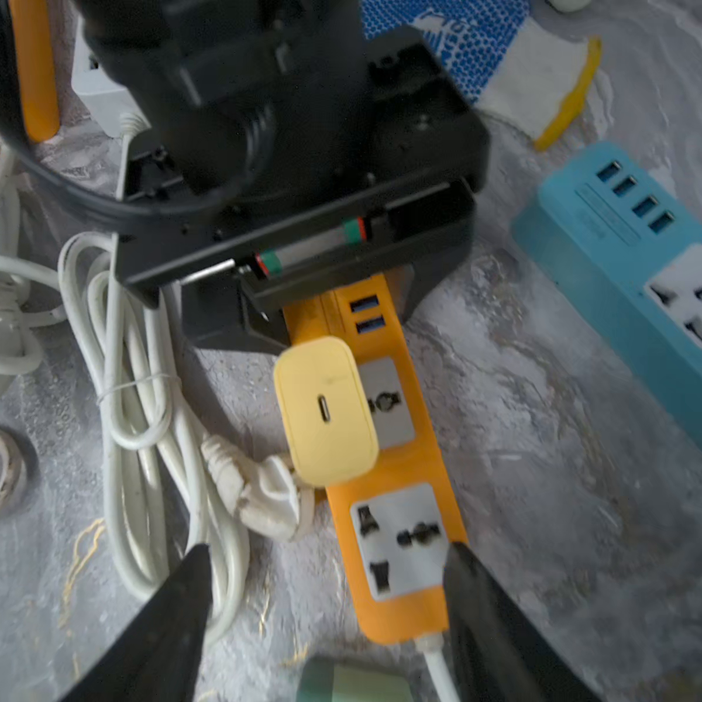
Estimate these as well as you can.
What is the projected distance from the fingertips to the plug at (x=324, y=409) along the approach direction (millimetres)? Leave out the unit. 40
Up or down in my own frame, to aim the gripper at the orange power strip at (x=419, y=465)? down
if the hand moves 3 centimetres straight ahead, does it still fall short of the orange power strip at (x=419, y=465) Yes.
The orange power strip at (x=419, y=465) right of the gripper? Yes.
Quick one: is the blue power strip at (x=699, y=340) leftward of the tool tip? No.
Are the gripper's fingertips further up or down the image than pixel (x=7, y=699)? Up.
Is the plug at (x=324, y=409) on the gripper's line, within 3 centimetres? Yes.
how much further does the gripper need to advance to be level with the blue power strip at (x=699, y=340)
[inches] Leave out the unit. 3.4
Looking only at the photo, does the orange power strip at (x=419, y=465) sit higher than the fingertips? Yes.
